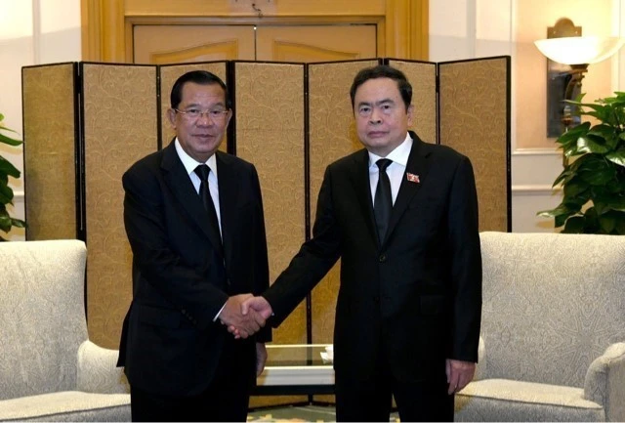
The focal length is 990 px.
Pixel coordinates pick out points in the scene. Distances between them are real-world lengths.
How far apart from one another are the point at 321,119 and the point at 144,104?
92 centimetres

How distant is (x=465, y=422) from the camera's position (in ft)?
12.0

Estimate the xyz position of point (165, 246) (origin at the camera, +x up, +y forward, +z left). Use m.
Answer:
(-0.10, 2.79, 0.41)

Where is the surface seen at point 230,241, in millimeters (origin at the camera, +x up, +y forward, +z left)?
(-86, 2818, 231)

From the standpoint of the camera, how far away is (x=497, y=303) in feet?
13.5

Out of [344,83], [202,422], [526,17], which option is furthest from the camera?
[526,17]

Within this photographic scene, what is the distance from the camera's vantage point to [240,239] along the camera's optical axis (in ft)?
9.35

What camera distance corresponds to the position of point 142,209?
9.23 ft

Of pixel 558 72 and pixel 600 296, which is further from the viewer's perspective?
pixel 558 72

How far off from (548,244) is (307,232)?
1.47 metres

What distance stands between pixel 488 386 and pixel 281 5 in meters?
3.47

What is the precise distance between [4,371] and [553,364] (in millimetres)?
2105

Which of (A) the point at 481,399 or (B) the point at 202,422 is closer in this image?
(B) the point at 202,422

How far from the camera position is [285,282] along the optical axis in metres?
3.05

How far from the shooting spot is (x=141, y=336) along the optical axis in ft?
9.11

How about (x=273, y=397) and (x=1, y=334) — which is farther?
(x=273, y=397)

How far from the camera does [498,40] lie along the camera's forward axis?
6383 mm

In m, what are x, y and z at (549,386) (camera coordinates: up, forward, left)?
(-0.67, 3.84, -0.91)

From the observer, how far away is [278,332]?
5.18 meters

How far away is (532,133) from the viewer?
6449 mm

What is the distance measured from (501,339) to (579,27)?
3029 millimetres

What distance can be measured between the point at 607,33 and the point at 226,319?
4.45 metres

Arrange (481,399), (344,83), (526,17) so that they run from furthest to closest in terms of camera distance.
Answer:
(526,17)
(344,83)
(481,399)
